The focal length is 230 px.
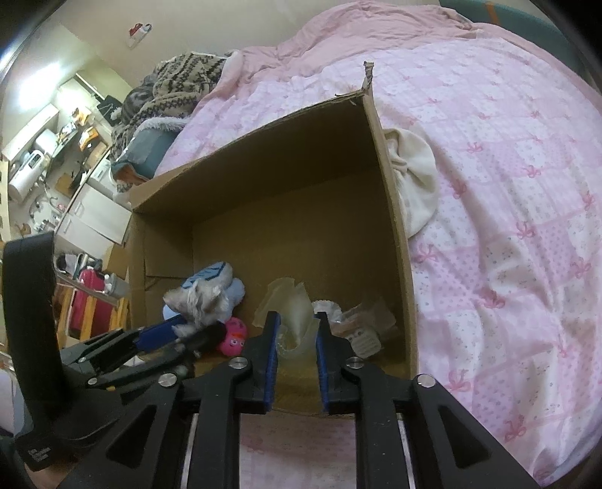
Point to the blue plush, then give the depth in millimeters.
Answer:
[220, 276], 233 millimeters

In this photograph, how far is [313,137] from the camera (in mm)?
151

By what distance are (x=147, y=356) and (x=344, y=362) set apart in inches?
9.47

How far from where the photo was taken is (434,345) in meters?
0.163

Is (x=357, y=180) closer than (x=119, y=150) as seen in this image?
Yes

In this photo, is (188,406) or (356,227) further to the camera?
(356,227)

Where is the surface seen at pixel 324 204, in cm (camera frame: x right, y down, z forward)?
(2.5, -5.6, 22.5)

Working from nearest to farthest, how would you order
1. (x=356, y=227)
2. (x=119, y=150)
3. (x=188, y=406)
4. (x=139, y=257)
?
(x=188, y=406) < (x=356, y=227) < (x=139, y=257) < (x=119, y=150)

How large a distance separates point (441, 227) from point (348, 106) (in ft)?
0.533

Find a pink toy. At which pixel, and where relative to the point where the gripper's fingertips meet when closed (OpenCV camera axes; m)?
(235, 336), offset (-0.066, 0.042, 0.095)

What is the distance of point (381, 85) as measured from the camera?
35.6 cm

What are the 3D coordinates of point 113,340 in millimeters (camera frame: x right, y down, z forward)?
(-145, 62, 129)

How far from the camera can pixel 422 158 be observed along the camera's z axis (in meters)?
0.217

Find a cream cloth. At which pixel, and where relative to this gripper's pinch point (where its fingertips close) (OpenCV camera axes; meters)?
(414, 180), offset (0.125, -0.124, 0.092)

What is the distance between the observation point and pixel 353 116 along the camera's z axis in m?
0.126

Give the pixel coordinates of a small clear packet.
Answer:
(361, 331)

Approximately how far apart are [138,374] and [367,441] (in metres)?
0.116

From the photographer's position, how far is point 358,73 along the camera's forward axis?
432 millimetres

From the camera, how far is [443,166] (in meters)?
0.223

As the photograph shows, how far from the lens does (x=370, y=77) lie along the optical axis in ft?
0.349

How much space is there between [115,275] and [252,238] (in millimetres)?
1648
